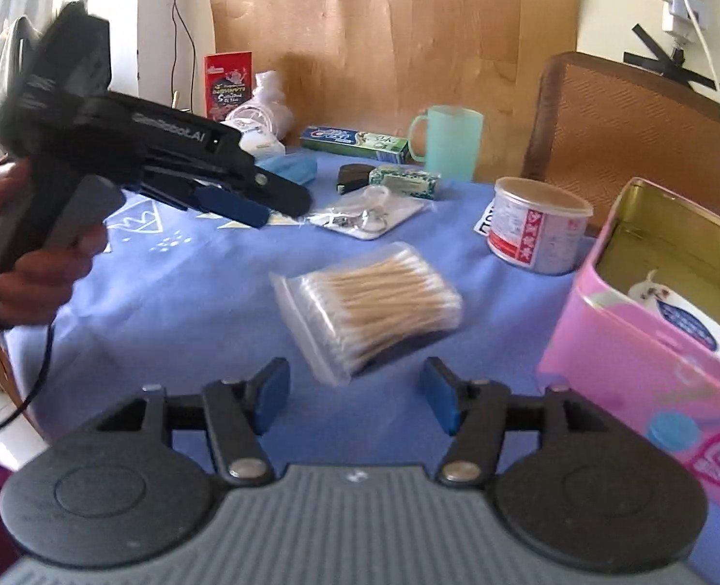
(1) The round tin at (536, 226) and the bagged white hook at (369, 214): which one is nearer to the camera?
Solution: The round tin.
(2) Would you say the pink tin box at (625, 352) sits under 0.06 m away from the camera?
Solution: No.
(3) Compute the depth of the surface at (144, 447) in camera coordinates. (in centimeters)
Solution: Approximately 5.6 cm.
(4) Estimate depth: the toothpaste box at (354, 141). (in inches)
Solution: Approximately 21.5 in.
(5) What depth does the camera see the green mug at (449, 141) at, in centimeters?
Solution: Approximately 43.9 cm.
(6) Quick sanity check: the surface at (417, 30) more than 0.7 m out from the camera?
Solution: No.
